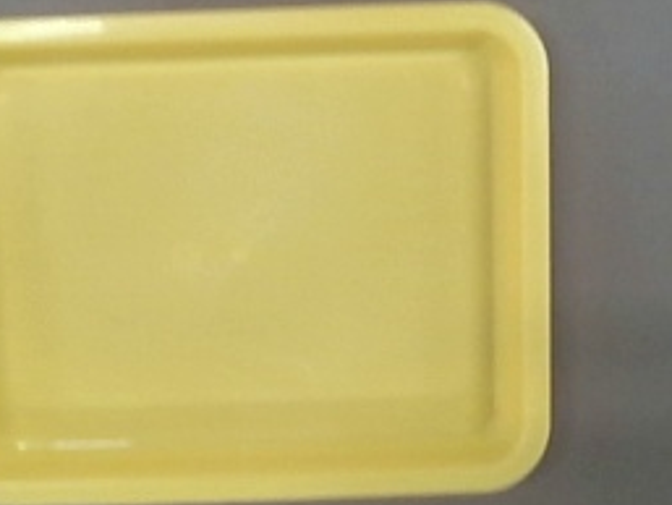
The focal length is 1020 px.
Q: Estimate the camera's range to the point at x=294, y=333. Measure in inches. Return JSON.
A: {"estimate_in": 22.7}
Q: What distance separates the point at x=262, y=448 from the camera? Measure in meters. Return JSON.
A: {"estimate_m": 0.583}
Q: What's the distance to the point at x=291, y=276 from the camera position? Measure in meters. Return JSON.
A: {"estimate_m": 0.571}
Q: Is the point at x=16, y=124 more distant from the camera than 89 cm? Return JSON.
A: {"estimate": false}
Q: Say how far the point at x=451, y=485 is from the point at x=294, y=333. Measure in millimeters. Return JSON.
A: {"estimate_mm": 120}
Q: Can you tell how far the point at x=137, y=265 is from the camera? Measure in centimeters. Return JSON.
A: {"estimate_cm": 56.4}
